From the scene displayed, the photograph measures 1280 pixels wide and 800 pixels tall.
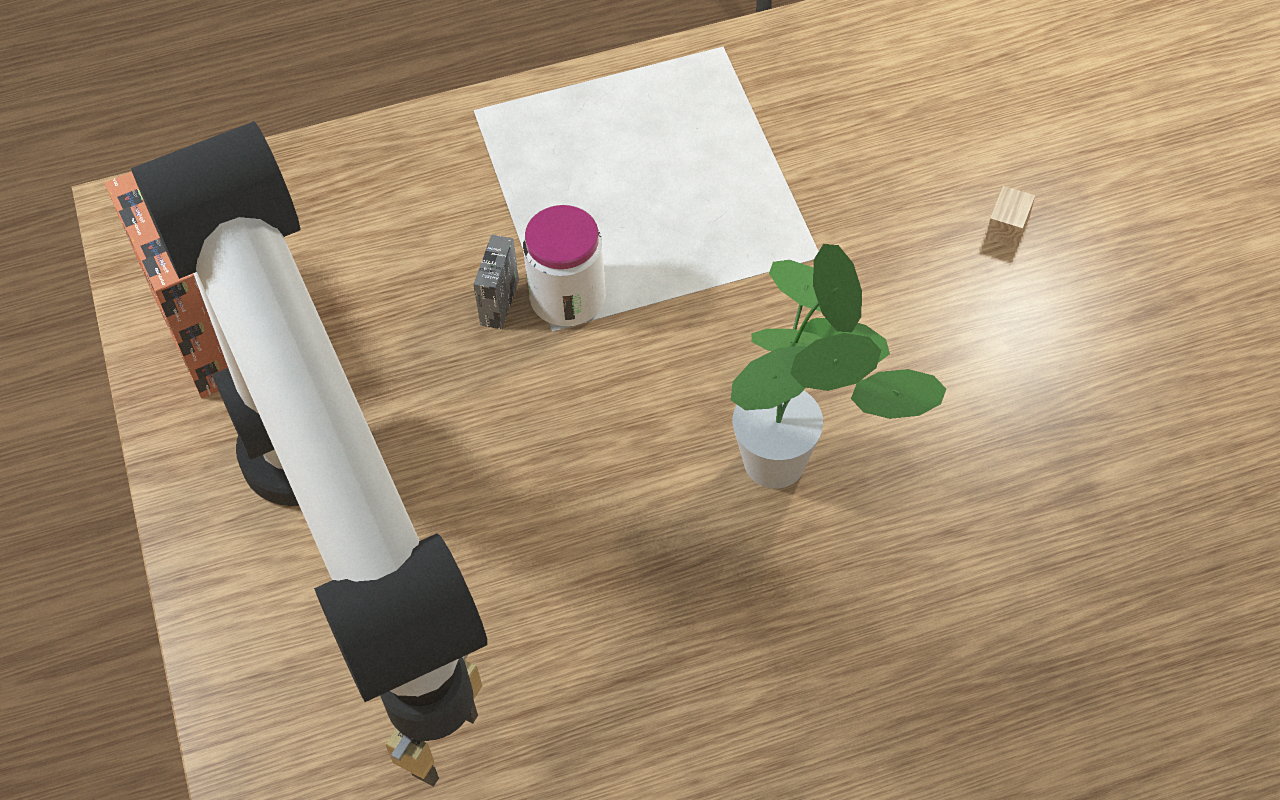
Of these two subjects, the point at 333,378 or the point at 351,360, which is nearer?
the point at 333,378

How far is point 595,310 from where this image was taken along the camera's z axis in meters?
2.065

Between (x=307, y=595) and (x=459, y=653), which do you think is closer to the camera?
(x=459, y=653)

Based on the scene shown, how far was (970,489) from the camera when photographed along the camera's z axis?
6.392 feet

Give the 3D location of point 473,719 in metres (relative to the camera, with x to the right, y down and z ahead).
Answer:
(-0.153, 0.294, 1.664)

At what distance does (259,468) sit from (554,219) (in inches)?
16.55

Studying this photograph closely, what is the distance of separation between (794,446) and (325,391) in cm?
61.3

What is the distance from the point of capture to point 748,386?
172.4 cm

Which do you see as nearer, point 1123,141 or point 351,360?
point 351,360

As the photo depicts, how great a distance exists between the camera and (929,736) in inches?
70.88

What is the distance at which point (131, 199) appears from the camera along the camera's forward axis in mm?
1923

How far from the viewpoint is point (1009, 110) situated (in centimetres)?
223.1

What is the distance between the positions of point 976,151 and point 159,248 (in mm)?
973

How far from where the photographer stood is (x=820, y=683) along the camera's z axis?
6.014ft

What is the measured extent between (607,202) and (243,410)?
1.815 ft

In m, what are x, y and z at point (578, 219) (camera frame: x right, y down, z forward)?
(-0.068, -0.200, 1.999)

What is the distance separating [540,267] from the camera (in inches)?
78.22

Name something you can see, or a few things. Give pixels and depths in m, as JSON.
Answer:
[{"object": "block", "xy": [1010, 217], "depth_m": 2.093}]
